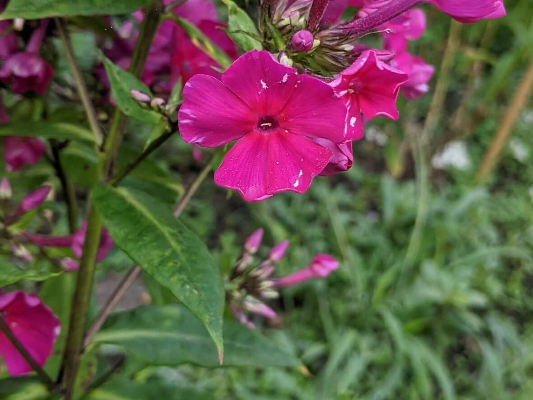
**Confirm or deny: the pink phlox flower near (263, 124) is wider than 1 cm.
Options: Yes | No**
Yes

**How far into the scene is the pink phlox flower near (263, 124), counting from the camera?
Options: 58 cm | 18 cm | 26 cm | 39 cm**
18 cm

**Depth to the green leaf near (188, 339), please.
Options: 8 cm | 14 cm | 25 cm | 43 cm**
25 cm

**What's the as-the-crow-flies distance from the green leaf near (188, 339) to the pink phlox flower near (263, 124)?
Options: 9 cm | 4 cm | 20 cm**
9 cm

